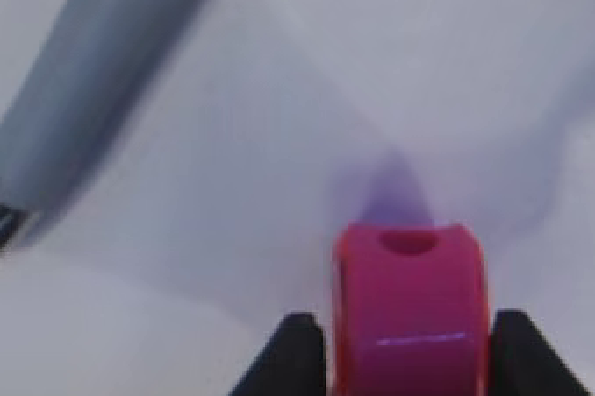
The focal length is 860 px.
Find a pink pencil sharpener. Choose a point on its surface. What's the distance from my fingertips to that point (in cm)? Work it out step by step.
Where the fingertips would meet: at (398, 337), depth ~ 12.1 cm
Pink pencil sharpener: at (408, 384), depth ~ 10.4 cm
Ahead = object depth - fingertip depth = 10.4 - 12.1 = -1.7 cm
Right of the fingertips ~ 0.1 cm
Down from the fingertips ~ 0.2 cm
Straight-line distance = sqrt(ahead**2 + right**2 + down**2) = sqrt((-1.7)**2 + 0.1**2 + 0.2**2) = 1.7 cm
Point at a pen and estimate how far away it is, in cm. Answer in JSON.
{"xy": [106, 88], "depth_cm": 11.3}
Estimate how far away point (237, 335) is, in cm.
14.0
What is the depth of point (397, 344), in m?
0.104
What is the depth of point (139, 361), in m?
0.140
